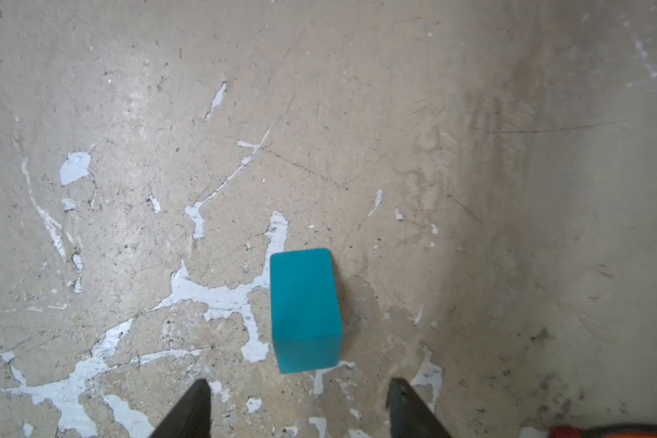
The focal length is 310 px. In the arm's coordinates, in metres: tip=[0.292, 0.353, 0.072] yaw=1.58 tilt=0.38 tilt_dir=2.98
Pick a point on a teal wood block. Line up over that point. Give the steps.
Teal wood block: at (307, 325)
Going straight down, the gripper lands at: (289, 345)
Error right in the image ~ 0.008 m
Error up in the image ~ 0.007 m
Image right, in the arm's axes = (cos(yaw), sin(yaw)) = (cos(1.58), sin(1.58)) = (-0.009, 1.000)
Image up, in the arm's axes = (-sin(yaw), cos(yaw)) = (-1.000, -0.009)
Move = error right * image right + error up * image up = 0.008 * (-0.009, 1.000) + 0.007 * (-1.000, -0.009) = (-0.007, 0.008) m
Goal = tip + move = (0.292, 0.353) + (-0.007, 0.008) = (0.285, 0.361) m
Distance to move = sqrt((-0.007)**2 + 0.008**2) = 0.011 m
Lined up to begin with (within 0.02 m)? 0.011 < 0.02, so yes
